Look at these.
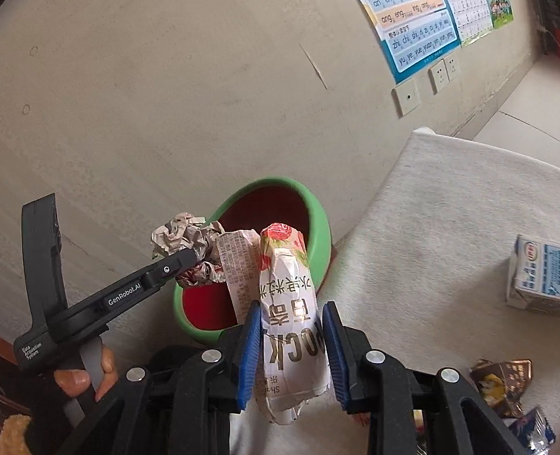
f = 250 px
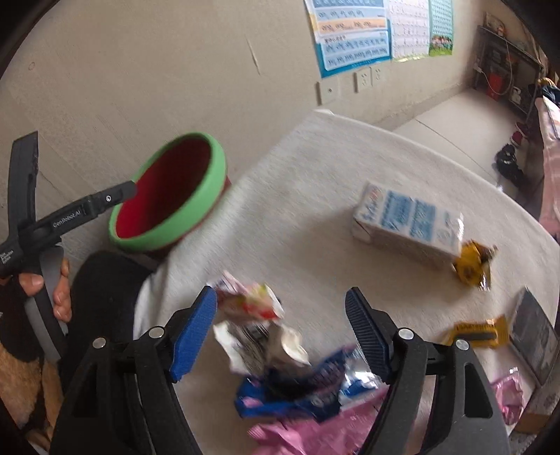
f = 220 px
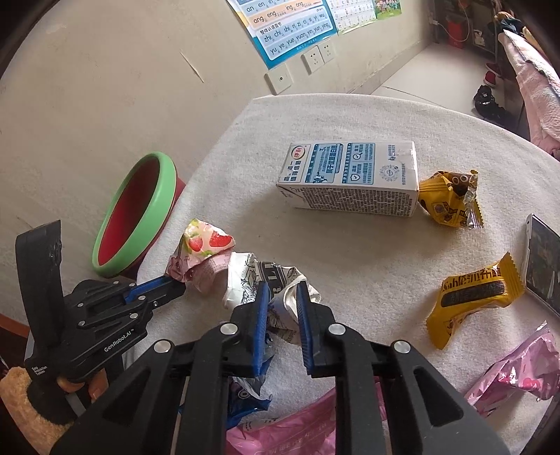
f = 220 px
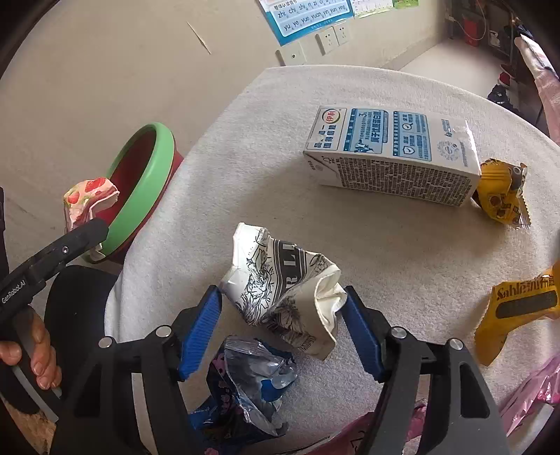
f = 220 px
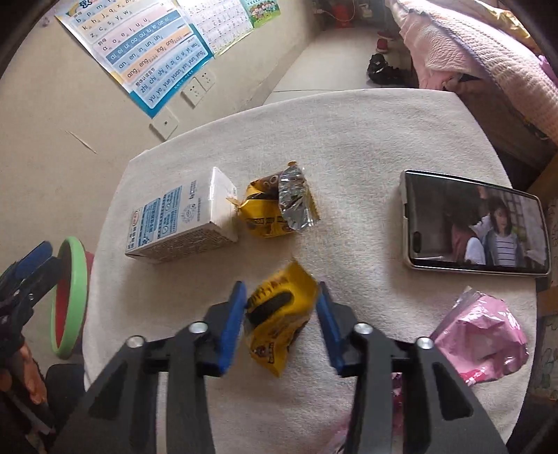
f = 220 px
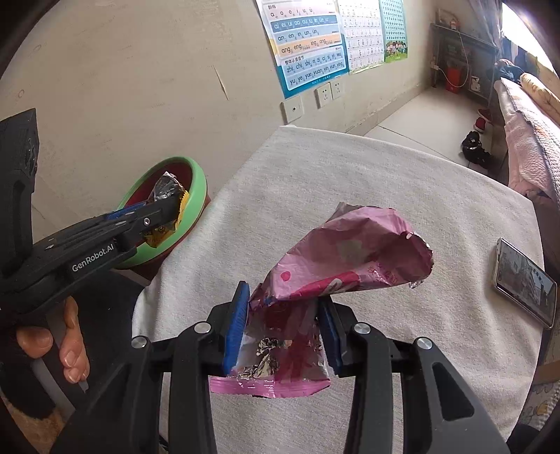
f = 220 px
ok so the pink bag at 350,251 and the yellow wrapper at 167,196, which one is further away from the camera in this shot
My answer is the yellow wrapper.
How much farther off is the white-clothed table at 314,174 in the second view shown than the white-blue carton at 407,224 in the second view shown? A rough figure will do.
About 100 mm further away.
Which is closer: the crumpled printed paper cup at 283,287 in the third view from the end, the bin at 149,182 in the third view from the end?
The crumpled printed paper cup, I think.
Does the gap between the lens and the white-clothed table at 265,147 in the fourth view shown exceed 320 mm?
no
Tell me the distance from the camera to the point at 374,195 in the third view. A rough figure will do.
I'd say 142 mm.
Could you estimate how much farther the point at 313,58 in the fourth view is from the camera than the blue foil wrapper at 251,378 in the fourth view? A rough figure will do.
My estimate is 426 mm.
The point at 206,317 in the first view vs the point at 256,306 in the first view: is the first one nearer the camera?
no
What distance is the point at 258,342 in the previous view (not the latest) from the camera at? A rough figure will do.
Estimated at 105 mm.
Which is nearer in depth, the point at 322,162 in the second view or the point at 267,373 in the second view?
The point at 267,373 in the second view sits closer.
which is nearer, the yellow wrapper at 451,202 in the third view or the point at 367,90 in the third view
The yellow wrapper at 451,202 in the third view, by the look of it.
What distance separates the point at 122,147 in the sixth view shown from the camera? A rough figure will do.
I'd estimate 382 mm.
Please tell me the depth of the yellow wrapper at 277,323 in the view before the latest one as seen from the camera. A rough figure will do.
It's about 99 mm away.
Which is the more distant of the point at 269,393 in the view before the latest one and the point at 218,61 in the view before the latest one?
The point at 218,61 in the view before the latest one is deeper.
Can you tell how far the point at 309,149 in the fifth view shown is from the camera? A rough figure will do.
Approximately 183 mm.
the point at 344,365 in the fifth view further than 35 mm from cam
yes
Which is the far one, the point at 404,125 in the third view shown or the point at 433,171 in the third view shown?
The more distant is the point at 404,125 in the third view shown.
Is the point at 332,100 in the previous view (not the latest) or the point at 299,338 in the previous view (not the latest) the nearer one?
The point at 299,338 in the previous view (not the latest) is closest.
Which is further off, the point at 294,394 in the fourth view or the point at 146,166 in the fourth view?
Looks like the point at 146,166 in the fourth view.
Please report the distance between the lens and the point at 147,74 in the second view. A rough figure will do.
291 mm, roughly.
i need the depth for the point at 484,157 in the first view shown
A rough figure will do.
I'd estimate 225 mm.
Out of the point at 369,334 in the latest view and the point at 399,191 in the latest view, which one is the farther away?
The point at 399,191 in the latest view, by depth.
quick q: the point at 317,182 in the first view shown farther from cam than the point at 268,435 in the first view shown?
yes
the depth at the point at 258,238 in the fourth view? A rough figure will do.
Estimated at 120 mm.
